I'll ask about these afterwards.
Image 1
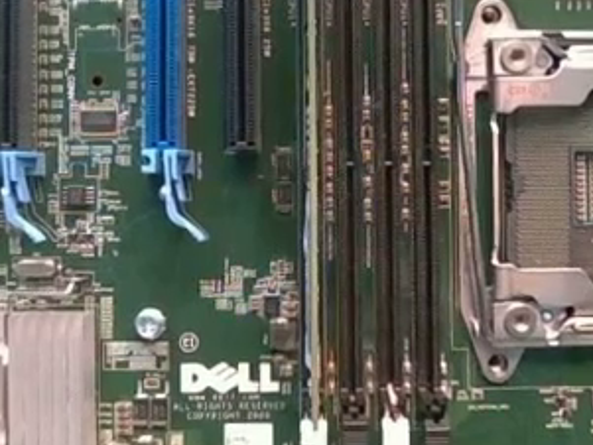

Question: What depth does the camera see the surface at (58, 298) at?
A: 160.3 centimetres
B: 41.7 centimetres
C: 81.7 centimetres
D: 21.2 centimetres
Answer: D: 21.2 centimetres

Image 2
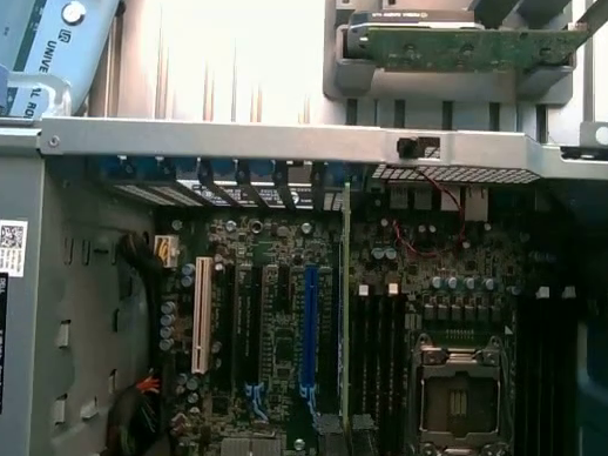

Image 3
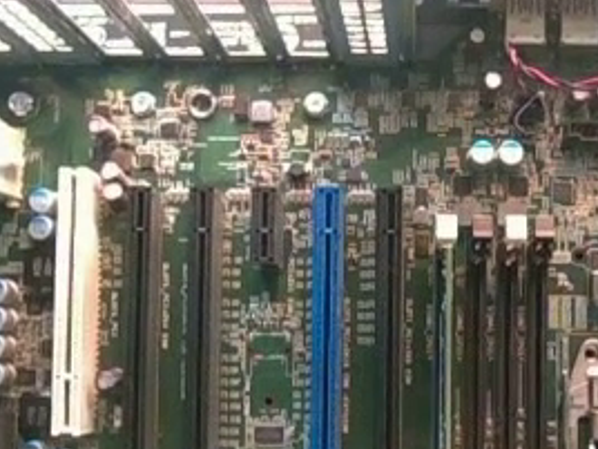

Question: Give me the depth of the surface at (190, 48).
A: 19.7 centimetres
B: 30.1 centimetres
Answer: B: 30.1 centimetres

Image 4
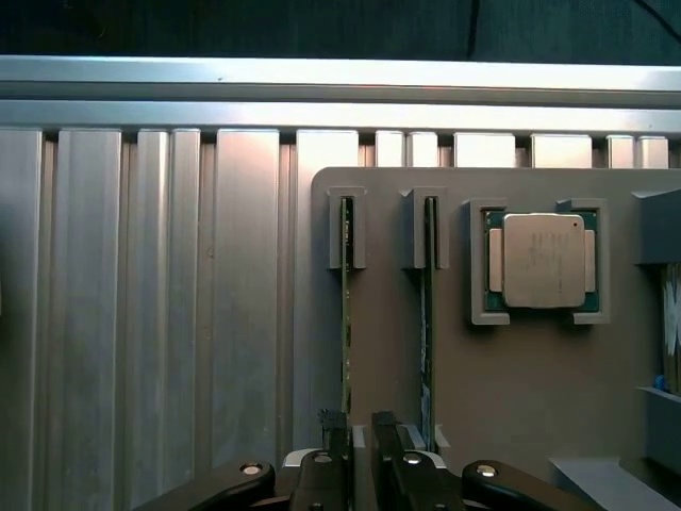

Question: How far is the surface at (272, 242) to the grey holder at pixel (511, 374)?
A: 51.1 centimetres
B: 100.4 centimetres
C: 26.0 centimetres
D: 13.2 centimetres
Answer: D: 13.2 centimetres

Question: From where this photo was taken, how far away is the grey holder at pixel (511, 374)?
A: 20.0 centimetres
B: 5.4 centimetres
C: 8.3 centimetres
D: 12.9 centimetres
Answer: A: 20.0 centimetres

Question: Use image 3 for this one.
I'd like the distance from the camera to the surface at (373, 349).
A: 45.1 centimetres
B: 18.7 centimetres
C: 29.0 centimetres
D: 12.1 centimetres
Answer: C: 29.0 centimetres

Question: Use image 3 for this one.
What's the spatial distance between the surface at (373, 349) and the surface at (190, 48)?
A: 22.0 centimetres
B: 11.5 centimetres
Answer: B: 11.5 centimetres

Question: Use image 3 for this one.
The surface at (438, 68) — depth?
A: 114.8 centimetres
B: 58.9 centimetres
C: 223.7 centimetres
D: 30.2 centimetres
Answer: D: 30.2 centimetres

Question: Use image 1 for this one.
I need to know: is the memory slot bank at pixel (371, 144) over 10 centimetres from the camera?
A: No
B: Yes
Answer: B: Yes

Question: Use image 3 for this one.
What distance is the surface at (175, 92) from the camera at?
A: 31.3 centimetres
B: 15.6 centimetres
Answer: A: 31.3 centimetres

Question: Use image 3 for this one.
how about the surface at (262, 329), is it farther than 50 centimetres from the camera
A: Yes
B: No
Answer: B: No

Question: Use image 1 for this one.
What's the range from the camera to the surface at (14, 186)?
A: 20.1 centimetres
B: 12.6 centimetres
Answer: A: 20.1 centimetres

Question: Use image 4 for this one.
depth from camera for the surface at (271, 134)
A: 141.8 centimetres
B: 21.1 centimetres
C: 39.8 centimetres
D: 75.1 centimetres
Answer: B: 21.1 centimetres

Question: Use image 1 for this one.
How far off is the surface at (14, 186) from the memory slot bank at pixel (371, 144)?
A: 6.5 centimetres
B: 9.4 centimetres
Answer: B: 9.4 centimetres

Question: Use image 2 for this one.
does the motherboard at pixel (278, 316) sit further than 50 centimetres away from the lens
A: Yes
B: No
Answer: B: No

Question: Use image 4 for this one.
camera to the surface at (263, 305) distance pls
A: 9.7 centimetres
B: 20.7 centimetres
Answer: B: 20.7 centimetres

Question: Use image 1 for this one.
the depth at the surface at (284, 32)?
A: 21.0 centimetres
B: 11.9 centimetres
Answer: A: 21.0 centimetres

